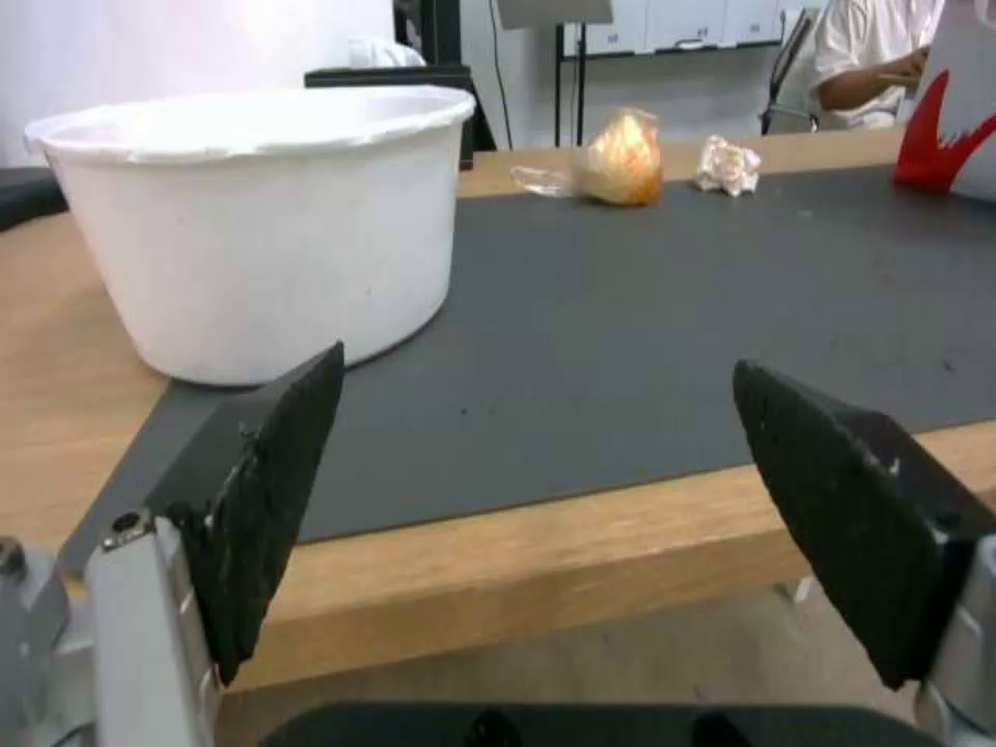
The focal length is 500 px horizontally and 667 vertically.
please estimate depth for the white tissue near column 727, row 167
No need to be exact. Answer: Approximately 51 cm.
